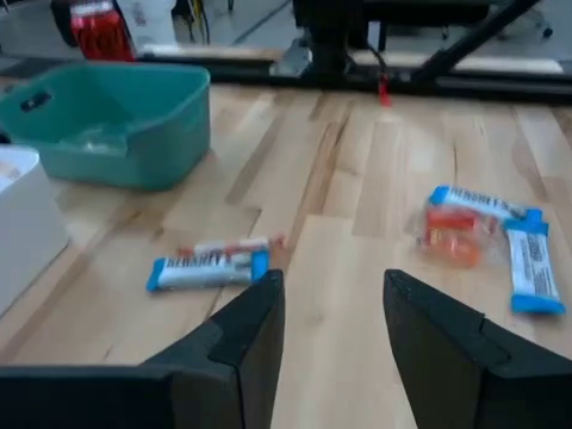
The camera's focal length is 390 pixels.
The point at column 383, row 361 and the point at column 355, row 97 differ in depth, and the closer of them is the point at column 383, row 361.
Along the camera's viewing axis, the point at column 405, row 25 is 84.7 cm out.
The estimated distance from the point at column 418, row 337 to the point at column 383, row 361 is 18.1 cm.
The point at column 498, row 114 sits 48.8 cm from the camera.
A string stretched from the point at column 498, row 114 to the point at column 518, row 74 would measure 10.5 cm.
Measured point to point, the point at column 287, row 180 and the point at column 405, row 25 are 64.2 cm apart.
The range from the camera to the point at column 518, row 74 is 53.8 cm.
